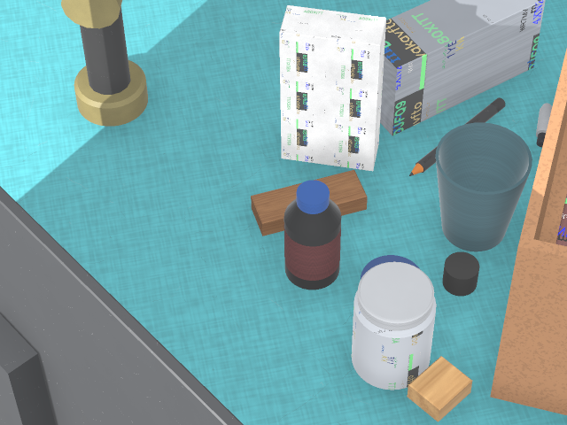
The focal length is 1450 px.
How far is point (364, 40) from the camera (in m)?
1.347
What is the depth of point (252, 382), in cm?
131.9
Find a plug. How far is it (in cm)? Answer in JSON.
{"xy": [543, 123], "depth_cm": 150.1}
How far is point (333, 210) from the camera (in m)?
1.331
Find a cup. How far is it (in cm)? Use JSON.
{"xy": [480, 170], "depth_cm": 141.9}
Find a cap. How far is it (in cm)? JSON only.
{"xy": [461, 274], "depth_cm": 136.2}
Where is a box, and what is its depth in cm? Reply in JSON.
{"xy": [454, 55], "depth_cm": 147.3}
